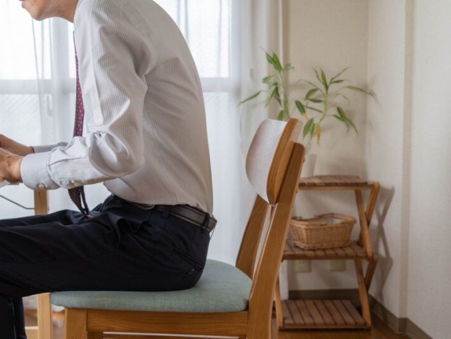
- the shirt cuff near (x=36, y=172) est. width: 6 cm
- the green seat cushion max extent: 43 cm
- real length of the chair backrest: 45 cm
- the chair backrest camera depth: 172 cm
